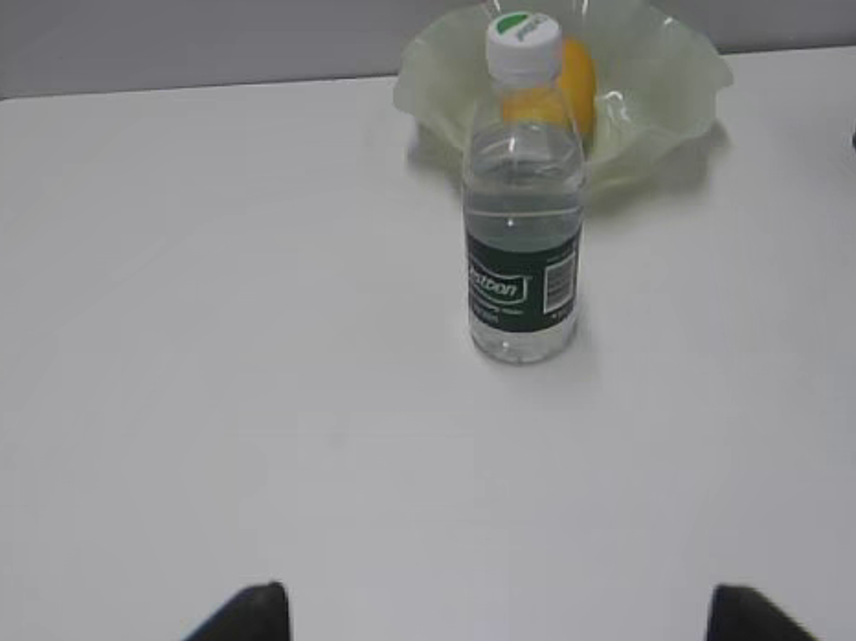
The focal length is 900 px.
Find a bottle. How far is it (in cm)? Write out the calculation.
Position in the image: (524, 157)
Edges: (463, 188), (581, 188)
Span in the image = 581 - 463 = 118 px
Physical span: about 5.4 cm
Depth = focal length * physical span / span in the image = 900 * 5.4 / 118 = 41.2 cm
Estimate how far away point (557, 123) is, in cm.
41.0
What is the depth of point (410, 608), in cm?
38.3
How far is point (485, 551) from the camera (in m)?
0.402
